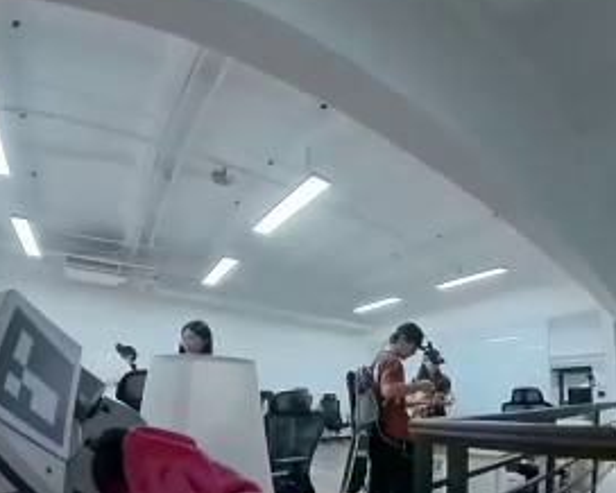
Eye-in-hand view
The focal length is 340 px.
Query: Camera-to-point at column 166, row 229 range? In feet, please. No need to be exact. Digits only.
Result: 17
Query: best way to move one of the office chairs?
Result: Hold the backrest and push slowly.
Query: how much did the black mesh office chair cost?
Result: The photo can't tell me what the chair cost.
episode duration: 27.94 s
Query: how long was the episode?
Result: The episode lasted 27.94 s.
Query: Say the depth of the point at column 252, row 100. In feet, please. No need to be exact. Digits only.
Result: 10
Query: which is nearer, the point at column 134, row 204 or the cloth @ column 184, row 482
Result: cloth @ column 184, row 482
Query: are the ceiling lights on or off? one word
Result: On
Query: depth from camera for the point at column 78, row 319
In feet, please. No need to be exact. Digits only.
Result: 16
